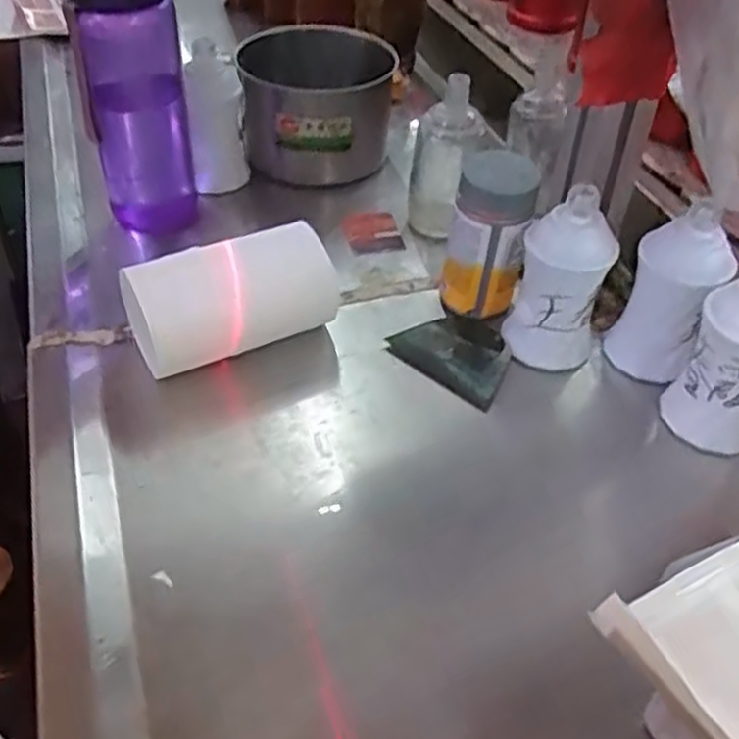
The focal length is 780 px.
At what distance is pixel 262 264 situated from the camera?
1.739 feet

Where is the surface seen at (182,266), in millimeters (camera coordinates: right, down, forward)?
(-120, -67, 497)

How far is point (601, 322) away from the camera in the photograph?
56.7cm

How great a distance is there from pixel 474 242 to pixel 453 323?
0.065 metres

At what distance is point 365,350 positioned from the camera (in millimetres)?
536

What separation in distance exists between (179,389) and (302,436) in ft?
0.303

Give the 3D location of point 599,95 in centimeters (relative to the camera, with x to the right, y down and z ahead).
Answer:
(14.2, -17.1, 48.9)

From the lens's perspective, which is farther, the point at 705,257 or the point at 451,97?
the point at 451,97

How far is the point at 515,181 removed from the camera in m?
0.487

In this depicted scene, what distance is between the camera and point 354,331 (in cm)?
54.6

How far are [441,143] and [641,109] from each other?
15.4 cm

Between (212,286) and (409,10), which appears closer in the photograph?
(212,286)

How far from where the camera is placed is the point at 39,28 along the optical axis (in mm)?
878

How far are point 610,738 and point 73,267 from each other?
52.9 cm

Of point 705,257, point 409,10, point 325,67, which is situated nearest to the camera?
point 705,257

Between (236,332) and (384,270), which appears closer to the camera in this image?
(236,332)

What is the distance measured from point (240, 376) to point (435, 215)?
23.4cm

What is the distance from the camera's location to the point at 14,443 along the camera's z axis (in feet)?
3.216

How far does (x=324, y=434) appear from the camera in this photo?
47.8 cm

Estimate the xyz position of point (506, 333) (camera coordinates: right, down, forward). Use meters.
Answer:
(0.091, -0.024, 0.530)

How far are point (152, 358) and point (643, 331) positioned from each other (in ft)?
1.044

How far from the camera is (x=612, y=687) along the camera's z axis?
382mm

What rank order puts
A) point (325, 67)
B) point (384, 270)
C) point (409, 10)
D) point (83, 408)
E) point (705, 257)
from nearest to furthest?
point (705, 257) → point (83, 408) → point (384, 270) → point (325, 67) → point (409, 10)
